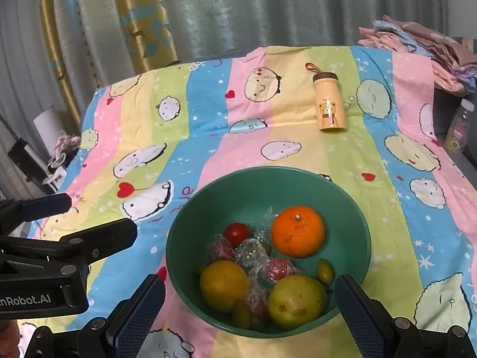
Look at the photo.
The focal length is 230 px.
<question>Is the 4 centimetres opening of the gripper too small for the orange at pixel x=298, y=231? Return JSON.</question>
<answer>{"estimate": true}</answer>
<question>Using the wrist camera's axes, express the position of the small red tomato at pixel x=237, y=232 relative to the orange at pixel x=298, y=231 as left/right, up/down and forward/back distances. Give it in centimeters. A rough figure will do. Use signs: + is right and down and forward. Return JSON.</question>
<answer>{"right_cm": -7, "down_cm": 1, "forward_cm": 4}</answer>
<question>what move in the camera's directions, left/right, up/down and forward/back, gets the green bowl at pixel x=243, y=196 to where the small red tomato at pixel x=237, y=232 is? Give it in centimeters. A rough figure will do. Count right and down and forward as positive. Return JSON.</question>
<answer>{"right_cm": -1, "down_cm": 5, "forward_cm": -1}</answer>
